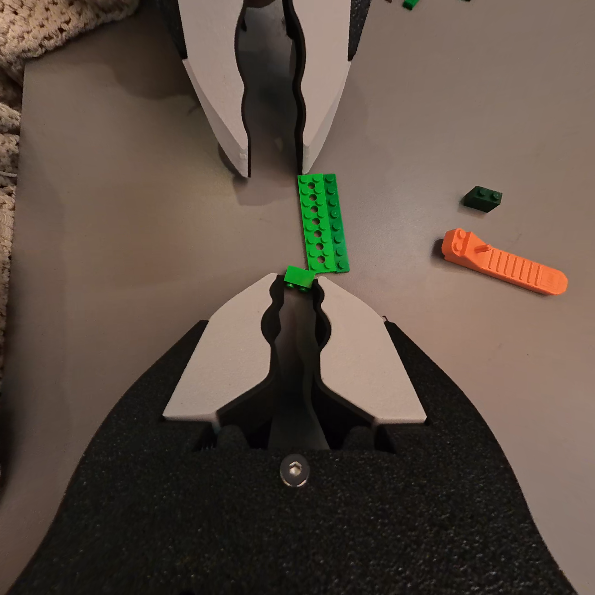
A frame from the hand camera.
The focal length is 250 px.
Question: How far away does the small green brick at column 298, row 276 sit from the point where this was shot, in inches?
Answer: 5 inches

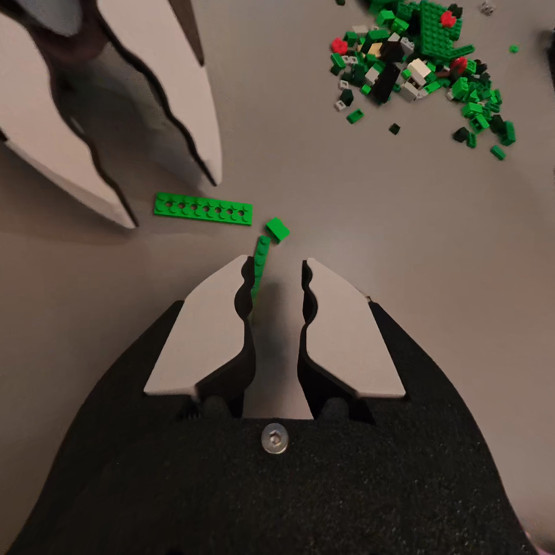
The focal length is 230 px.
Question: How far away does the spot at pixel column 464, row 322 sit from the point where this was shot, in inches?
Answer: 8 inches

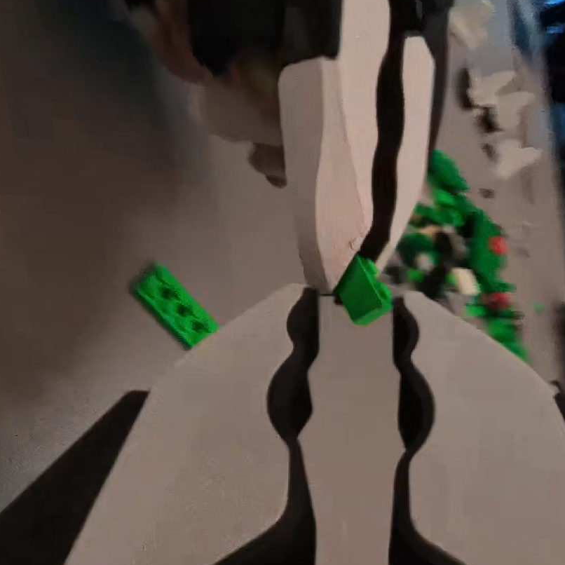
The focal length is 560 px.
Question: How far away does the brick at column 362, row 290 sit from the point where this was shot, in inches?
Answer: 6 inches

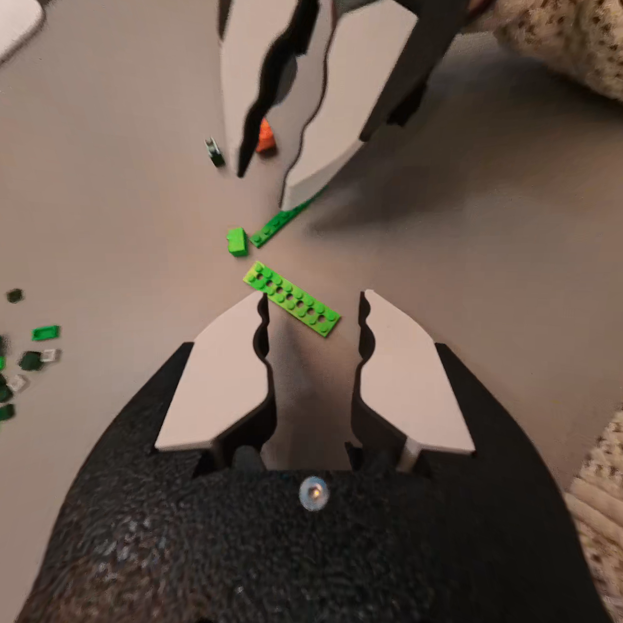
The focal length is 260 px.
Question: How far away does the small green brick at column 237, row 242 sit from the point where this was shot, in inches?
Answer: 7 inches

